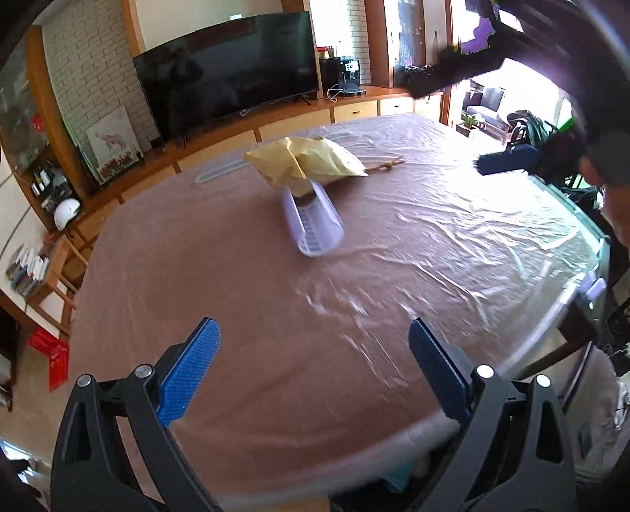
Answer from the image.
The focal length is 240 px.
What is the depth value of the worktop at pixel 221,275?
20.5 cm.
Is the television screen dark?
Yes, it's dark.
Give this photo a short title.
Gripper Over a Covered Table
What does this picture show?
A robot gripper's open fingers reach toward a plastic-covered table holding a pale purple perforated container and a crumpled yellowish item, with a large TV along the wall behind.
